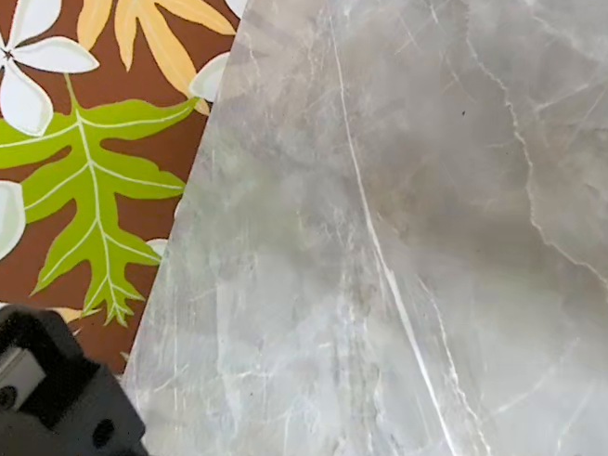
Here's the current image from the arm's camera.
What's the distance to pixel (325, 402) from the camera position? Roughly is fine. 373 mm
which one is more distant pixel (325, 164) or pixel (381, 225) pixel (325, 164)
Is the gap between the camera and pixel (524, 384) smaller than 500 mm? Write 1 for yes and 0 for no. 1
Need depth of pixel (95, 152) from the camera. Roughly is fine. 680 mm
How far back from the lens is pixel (426, 355)? Roughly is fine. 307 mm
